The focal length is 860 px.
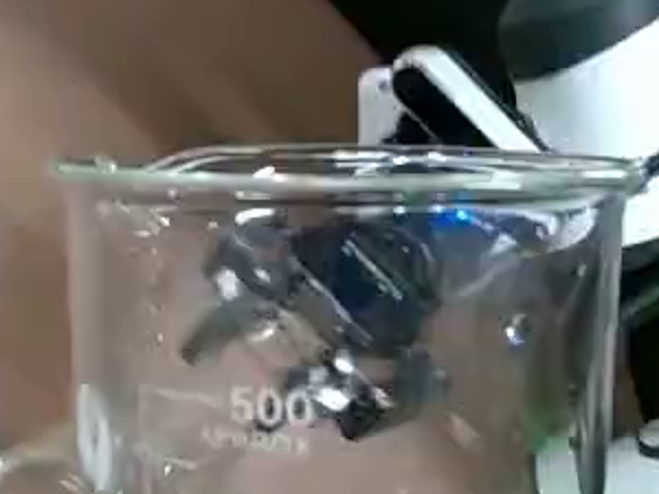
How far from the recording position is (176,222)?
12.2cm

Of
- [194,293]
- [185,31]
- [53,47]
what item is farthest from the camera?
[185,31]

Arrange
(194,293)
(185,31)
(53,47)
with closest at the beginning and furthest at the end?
(194,293) < (53,47) < (185,31)

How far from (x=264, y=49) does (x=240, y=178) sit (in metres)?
1.01

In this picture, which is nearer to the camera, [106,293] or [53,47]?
[106,293]

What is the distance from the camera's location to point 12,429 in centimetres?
47.3

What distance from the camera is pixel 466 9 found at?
1.41 metres

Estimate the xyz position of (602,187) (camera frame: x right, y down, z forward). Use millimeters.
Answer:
(40, -9, 122)

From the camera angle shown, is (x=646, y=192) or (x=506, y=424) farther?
(x=646, y=192)

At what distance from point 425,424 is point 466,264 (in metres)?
0.03

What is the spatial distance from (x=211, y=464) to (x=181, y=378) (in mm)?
14

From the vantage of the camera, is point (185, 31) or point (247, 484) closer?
point (247, 484)

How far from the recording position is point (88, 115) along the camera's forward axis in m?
0.71

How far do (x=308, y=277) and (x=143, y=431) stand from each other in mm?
34

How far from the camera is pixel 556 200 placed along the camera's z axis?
12.1 cm

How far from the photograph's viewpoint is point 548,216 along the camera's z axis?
4.80 inches

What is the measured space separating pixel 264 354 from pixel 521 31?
390mm

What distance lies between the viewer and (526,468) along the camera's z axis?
0.427 feet

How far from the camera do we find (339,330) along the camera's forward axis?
123mm

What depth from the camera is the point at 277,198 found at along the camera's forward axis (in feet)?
0.39

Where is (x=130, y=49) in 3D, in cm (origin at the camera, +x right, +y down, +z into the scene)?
(-18.7, -18.8, 83.3)

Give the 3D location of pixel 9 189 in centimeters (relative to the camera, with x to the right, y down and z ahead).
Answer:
(-21.2, -3.8, 58.8)
